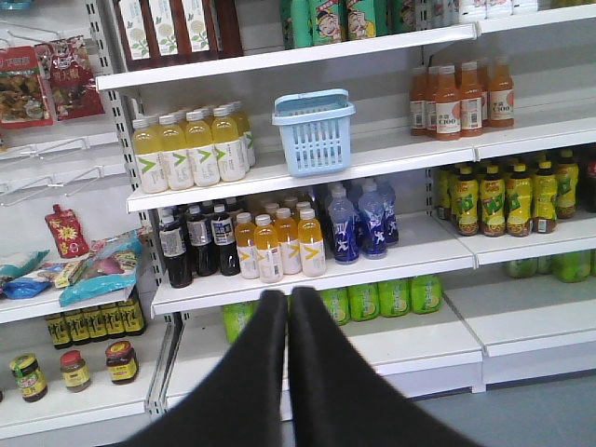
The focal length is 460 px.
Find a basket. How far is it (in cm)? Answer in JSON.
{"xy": [313, 120], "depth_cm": 105.1}
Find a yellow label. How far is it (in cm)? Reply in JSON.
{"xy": [77, 377], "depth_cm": 130.3}
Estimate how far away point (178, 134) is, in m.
1.120
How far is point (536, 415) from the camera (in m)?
1.214
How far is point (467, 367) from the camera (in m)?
1.299
